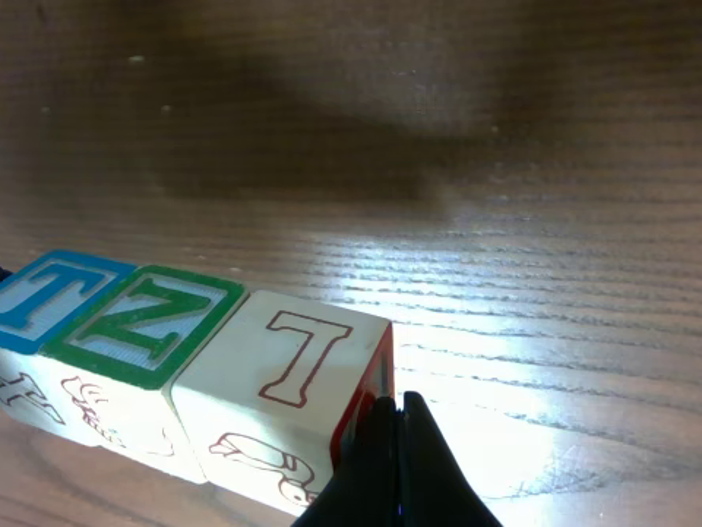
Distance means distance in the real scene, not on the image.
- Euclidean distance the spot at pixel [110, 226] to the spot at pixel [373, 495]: 6.2 inches
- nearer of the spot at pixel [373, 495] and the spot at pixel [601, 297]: the spot at pixel [373, 495]
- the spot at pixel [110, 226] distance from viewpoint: 7.2 inches
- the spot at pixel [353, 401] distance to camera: 3.1 inches
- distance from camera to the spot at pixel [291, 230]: 6.3 inches
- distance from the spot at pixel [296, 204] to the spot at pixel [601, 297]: 3.9 inches
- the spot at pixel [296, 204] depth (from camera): 6.1 inches
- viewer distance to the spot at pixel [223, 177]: 6.4 inches
